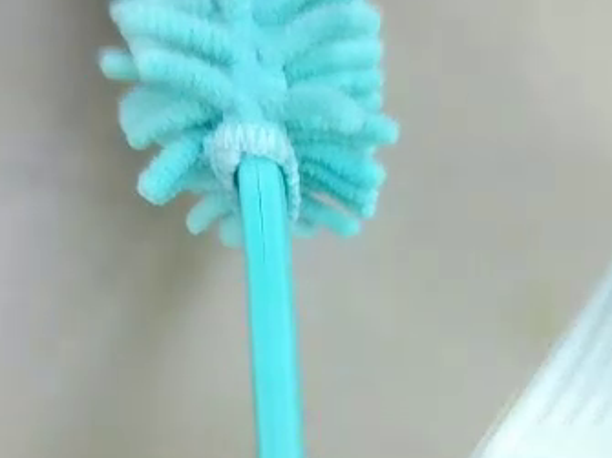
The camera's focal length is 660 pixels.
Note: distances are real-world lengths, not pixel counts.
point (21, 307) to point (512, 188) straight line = 29 centimeters
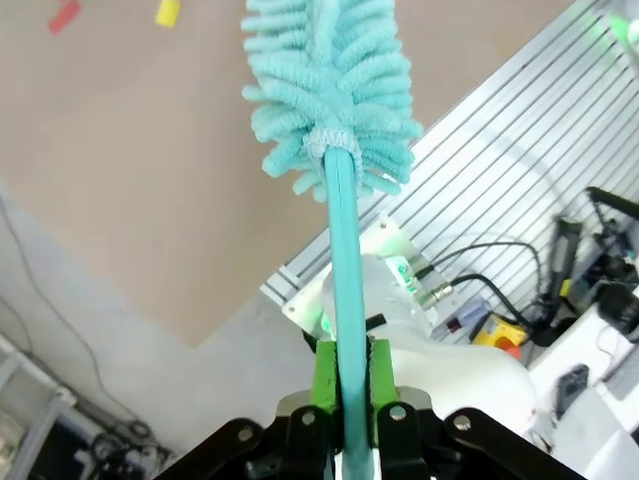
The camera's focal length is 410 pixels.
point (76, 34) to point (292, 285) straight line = 51 centimeters
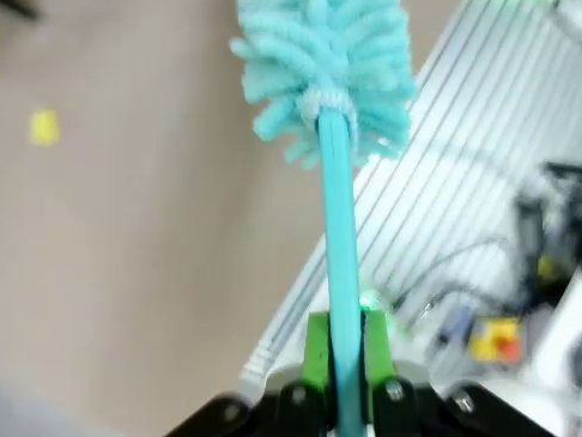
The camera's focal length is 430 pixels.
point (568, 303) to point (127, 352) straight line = 73 centimeters
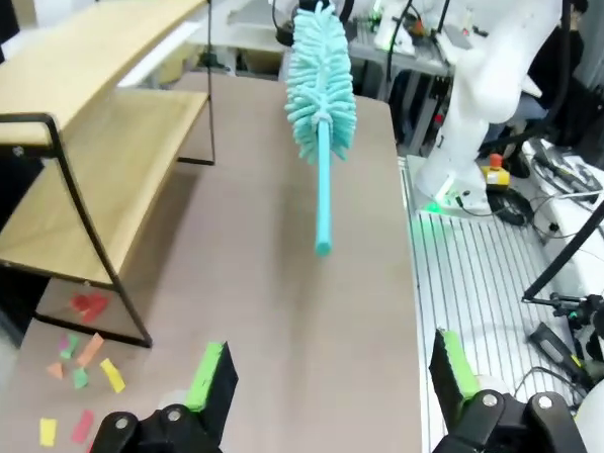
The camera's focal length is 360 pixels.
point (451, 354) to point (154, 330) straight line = 46 centimeters
